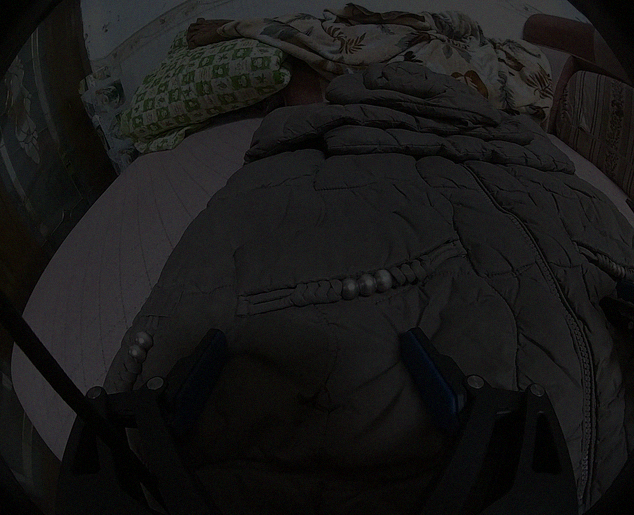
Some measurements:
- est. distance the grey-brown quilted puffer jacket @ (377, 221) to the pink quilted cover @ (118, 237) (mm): 331
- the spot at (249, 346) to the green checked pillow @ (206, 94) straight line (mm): 589
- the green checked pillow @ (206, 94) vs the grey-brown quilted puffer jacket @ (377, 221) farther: green checked pillow
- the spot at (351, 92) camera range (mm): 263
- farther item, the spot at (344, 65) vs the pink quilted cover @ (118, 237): spot at (344, 65)
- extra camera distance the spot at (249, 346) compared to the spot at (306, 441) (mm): 30
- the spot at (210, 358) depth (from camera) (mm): 88
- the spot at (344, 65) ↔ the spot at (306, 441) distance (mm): 625
